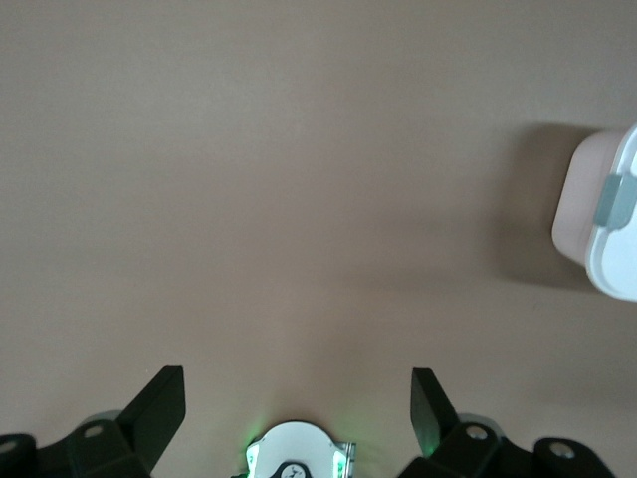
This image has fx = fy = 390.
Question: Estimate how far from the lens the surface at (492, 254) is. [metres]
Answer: about 0.63 m

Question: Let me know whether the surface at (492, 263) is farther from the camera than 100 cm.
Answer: no

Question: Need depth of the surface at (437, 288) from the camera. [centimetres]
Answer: about 64 cm

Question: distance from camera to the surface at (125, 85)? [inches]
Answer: about 23 in

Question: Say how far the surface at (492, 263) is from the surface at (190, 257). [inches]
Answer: about 19 in

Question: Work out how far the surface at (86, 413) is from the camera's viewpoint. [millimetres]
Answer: about 705 mm

